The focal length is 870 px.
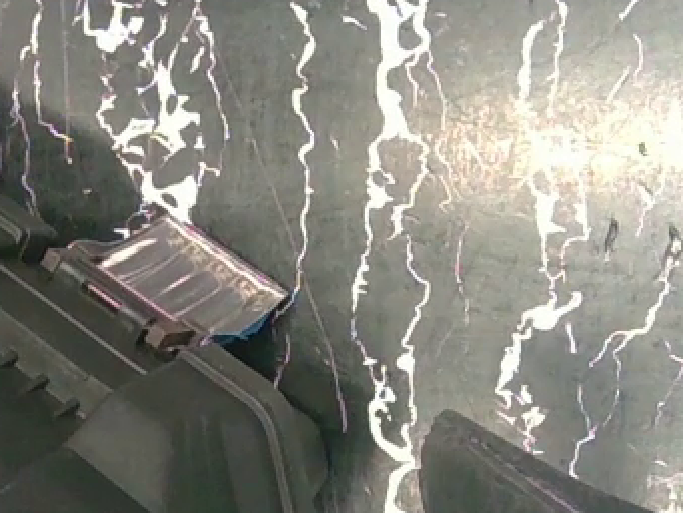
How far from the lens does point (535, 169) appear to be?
35.7 cm

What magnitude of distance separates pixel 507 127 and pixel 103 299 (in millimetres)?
173

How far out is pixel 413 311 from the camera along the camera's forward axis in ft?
1.205

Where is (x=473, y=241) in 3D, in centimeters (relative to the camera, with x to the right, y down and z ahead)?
(5.0, -0.5, 36.2)

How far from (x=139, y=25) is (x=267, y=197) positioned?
101 millimetres

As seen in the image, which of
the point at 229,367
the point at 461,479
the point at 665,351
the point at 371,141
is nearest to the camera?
the point at 461,479

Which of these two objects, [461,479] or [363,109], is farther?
[363,109]

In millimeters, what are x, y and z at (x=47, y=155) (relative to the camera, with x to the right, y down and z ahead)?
(-142, -49, 406)

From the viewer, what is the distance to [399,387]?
36.9 centimetres

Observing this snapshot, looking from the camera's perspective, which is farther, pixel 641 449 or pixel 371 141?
pixel 371 141

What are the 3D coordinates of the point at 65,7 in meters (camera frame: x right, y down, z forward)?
(-0.131, -0.119, 0.404)

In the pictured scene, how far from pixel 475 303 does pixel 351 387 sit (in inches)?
2.43

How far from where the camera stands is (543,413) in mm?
357

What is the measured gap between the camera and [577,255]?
35.4 centimetres

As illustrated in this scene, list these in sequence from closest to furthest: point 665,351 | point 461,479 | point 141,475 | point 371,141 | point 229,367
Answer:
point 461,479, point 141,475, point 229,367, point 665,351, point 371,141

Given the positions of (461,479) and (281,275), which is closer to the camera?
(461,479)

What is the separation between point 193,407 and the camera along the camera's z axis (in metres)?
0.248

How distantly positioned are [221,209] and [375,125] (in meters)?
0.076

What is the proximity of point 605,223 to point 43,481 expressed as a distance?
236mm

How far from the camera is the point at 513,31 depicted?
1.178 feet

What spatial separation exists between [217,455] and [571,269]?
17.2 cm

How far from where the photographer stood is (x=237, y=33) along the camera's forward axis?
0.385 m

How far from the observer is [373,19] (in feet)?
1.218
